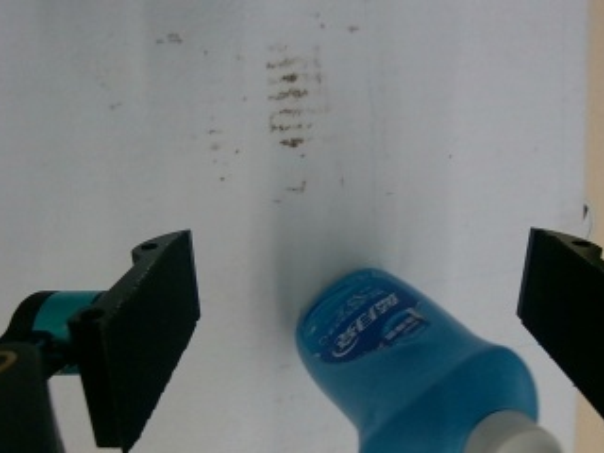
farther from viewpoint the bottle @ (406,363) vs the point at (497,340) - the point at (497,340)
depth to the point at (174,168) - 0.282 m
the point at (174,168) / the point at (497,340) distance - 0.303 m
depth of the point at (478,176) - 0.332 m
